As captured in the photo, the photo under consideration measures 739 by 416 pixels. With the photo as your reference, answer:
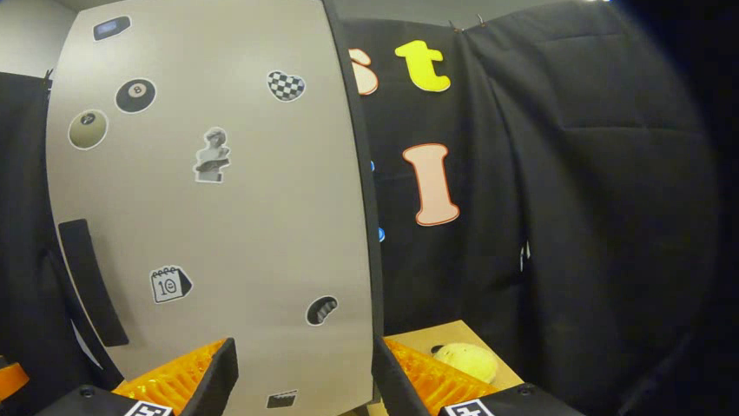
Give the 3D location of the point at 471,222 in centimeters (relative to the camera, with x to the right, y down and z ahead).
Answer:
(35.4, 5.0, 90.6)

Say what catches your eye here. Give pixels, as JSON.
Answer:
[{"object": "door", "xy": [214, 213]}]

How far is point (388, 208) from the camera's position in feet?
2.708

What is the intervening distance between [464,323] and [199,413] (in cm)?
92.3

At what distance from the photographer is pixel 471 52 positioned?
954 millimetres

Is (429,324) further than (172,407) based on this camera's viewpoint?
Yes

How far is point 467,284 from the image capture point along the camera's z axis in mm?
900

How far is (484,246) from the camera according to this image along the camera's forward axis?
0.892 metres

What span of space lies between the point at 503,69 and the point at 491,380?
1.138 metres

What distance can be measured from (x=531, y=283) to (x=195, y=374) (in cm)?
97.4

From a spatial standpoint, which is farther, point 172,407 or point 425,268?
point 425,268

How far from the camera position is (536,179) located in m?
0.804

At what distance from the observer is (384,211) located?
82.0 cm

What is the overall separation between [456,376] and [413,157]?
32.10 inches

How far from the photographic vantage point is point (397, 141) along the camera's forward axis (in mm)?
850

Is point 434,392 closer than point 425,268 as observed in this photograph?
Yes

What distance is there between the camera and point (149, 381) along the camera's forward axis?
60mm

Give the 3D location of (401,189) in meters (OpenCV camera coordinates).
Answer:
(0.099, -0.063, 0.843)
